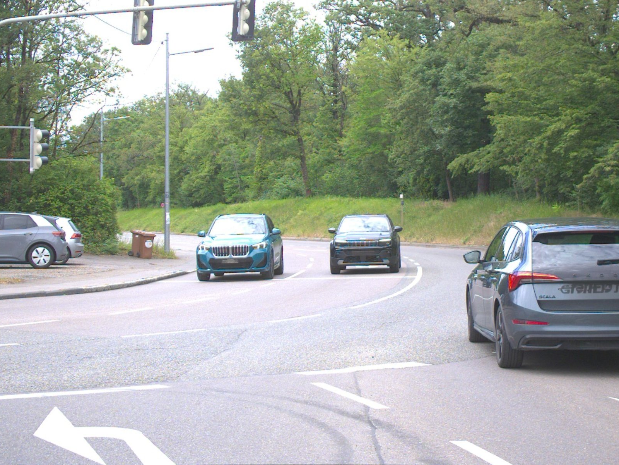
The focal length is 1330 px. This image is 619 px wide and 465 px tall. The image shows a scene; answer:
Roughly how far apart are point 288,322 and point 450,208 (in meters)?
51.6

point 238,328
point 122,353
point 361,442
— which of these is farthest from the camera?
point 238,328

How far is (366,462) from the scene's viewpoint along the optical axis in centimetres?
794

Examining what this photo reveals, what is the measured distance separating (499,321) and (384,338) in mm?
2870

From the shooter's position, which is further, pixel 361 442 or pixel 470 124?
pixel 470 124

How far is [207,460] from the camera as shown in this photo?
790 cm

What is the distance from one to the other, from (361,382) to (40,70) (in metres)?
36.1

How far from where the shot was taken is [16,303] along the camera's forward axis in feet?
75.9

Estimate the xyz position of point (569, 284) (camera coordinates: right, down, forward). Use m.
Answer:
(2.32, 0.46, 11.85)

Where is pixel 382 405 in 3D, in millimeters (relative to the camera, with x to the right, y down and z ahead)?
(568, 1339, 10386)

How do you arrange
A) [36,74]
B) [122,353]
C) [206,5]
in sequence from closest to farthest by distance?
[122,353]
[206,5]
[36,74]

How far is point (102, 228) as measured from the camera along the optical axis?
154ft

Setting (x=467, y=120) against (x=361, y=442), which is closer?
(x=361, y=442)

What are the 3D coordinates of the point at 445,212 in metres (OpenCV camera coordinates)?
(7.11, -1.06, 69.39)

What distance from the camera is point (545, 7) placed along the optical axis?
157 ft

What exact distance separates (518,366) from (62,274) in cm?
2198

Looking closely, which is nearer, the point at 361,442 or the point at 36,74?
the point at 361,442

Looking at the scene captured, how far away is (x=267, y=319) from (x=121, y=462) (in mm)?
11386

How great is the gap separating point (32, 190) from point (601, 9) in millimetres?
21142

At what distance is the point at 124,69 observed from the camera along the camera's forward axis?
159 feet

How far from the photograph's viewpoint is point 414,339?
1606 cm

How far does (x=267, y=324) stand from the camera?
18.6 m

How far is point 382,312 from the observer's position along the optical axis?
20680mm
